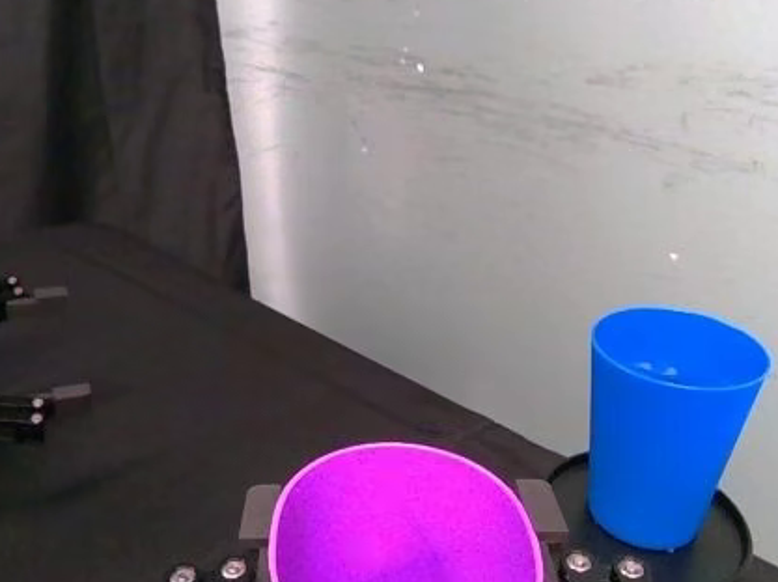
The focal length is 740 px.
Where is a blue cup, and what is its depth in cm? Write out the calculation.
Location: (663, 353)
Opposite edges: (603, 526), (696, 314)
Span in pixels = sqrt((696 - 603)**2 + (526 - 314)**2) = 232 px
True span ~ 9.5 cm
Depth = focal length * true span / span in pixels = 740 * 9.5 / 232 = 30.3 cm
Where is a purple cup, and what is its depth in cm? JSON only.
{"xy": [405, 551], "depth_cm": 16.8}
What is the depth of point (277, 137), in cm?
106.4
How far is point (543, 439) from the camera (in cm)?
89.0
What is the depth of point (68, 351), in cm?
61.4
